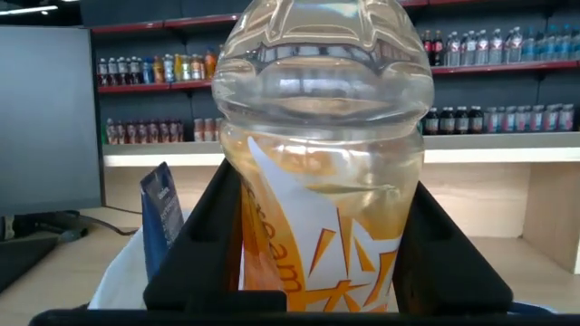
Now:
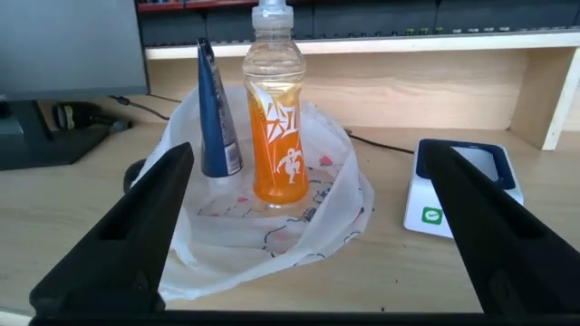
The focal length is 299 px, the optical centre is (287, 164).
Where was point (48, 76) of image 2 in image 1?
out of view
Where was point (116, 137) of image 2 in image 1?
[63, 250]
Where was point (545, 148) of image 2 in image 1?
[576, 272]
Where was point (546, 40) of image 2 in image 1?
[556, 152]
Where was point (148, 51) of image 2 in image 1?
[107, 157]
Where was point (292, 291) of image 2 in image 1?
out of view
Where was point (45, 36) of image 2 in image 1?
out of view
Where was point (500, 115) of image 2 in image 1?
[510, 221]
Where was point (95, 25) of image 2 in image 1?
[46, 131]
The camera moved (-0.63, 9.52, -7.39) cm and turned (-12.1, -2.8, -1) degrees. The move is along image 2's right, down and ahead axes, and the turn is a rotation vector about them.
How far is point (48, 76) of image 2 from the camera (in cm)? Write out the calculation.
Same point in image 1: out of view, so can't triangulate
Depth ≈ 54.6 cm
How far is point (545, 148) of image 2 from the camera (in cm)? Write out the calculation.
Same point in image 1: (576, 272)
Lens distortion: small
Without the rotation = (576, 272) rotated by (12.1, 2.8, 1) degrees = (587, 213)
Parallax in y = 213 - 148 = 65 px
Pixels from centre = 213 - 164 = 49 px
Depth = (focal length × move down - pixels from centre × move ahead) / parallax = (299 × 9.52 - 49 × (-7.39)) / 65 = (2846.48 - (-362.11)) / 65 = 3208.59 / 65 = 49.4 cm
